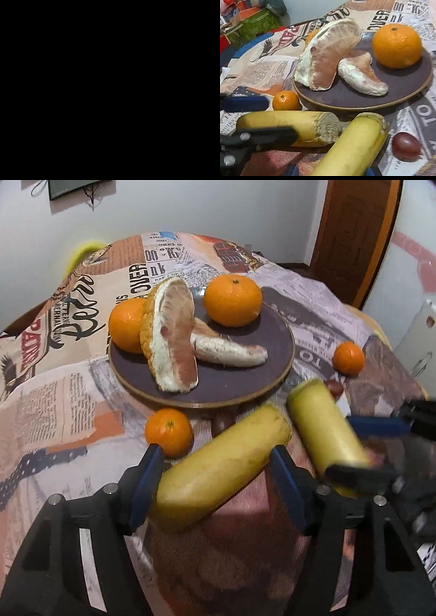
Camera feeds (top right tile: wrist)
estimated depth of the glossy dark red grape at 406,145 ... 5 inches
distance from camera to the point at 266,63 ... 13 inches
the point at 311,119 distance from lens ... 6 inches
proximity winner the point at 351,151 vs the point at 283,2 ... The point at 351,151
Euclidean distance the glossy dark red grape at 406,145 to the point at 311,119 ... 3 inches
